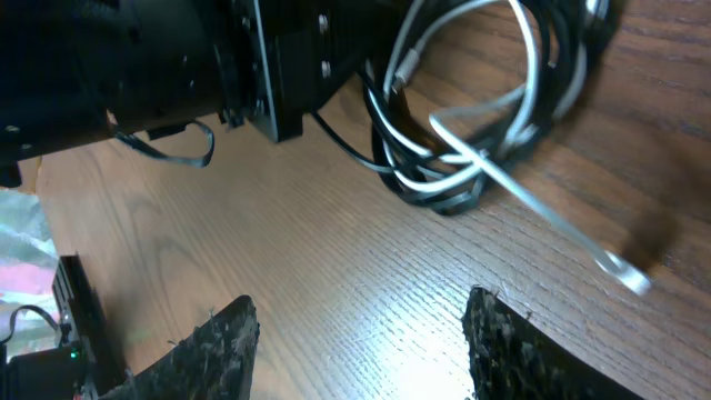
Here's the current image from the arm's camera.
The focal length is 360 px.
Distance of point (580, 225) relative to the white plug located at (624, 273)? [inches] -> 0.9 inches
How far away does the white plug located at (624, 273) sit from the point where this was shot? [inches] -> 5.5 inches
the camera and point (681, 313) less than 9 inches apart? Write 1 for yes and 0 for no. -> 1
